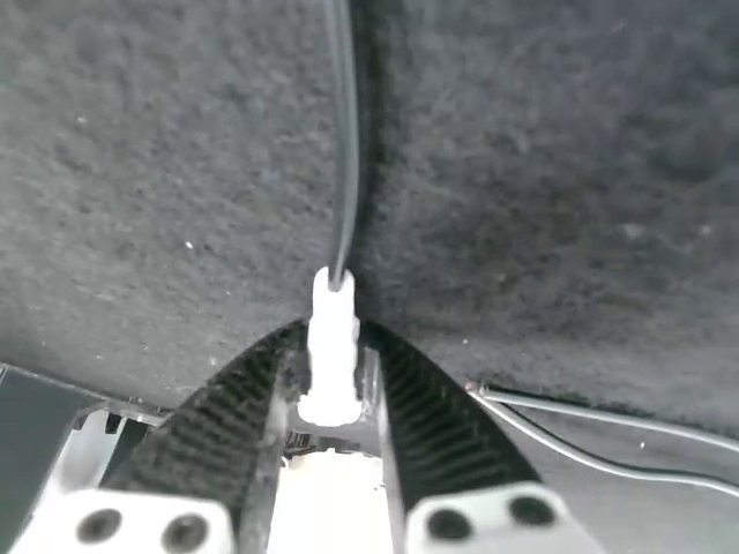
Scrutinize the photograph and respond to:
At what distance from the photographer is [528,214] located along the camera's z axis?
7.7cm

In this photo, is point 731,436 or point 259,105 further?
point 731,436

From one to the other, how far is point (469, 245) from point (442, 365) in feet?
0.181

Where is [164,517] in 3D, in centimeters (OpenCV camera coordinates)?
(-2.8, 3.5, 7.4)

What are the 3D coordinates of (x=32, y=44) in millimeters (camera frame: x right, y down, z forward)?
(-43, -30, 69)

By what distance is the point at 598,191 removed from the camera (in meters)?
0.070

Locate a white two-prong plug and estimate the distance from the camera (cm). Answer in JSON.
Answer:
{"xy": [331, 341], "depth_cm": 11.3}

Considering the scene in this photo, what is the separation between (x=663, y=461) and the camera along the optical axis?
0.527 feet

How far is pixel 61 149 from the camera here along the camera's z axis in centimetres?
8.8

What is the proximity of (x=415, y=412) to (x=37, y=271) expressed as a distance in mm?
104

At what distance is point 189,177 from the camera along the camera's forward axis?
8.7cm

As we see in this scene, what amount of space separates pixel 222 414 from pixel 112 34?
2.56 inches

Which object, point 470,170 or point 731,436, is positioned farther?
point 731,436

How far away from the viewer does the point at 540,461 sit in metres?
0.186

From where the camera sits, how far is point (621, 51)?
54 millimetres

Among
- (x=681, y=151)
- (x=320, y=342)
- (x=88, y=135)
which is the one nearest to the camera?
(x=681, y=151)

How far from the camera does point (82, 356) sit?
0.191m
